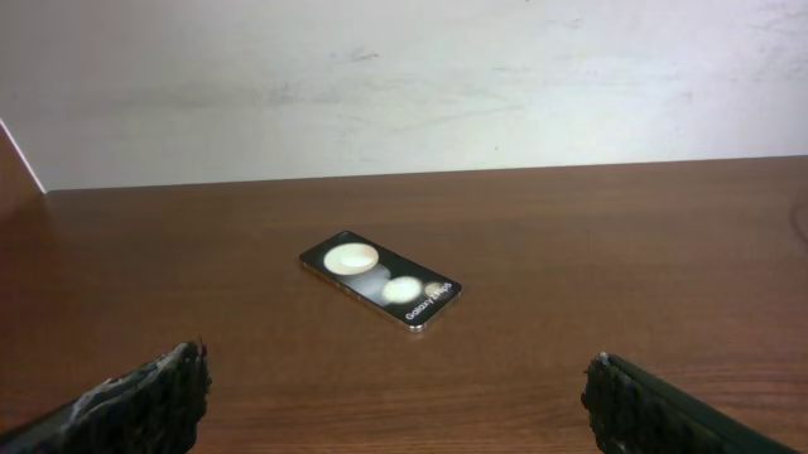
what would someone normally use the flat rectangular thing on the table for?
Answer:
making calls and using apps
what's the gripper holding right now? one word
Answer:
nothing
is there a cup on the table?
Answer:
no, there isn't
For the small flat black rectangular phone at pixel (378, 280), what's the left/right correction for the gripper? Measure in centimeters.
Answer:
left 2.6 cm
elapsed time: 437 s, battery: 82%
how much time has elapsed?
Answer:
437 s
